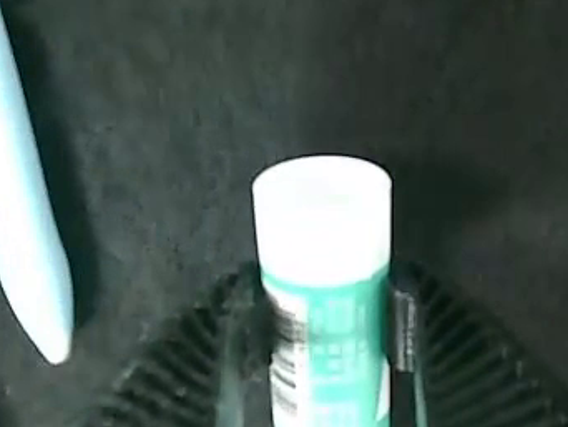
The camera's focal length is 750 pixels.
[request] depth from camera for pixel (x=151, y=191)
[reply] Roughly 0.144 metres.
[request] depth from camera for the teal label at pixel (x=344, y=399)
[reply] Roughly 0.124 metres.
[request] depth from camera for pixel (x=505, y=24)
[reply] Roughly 0.123 metres.
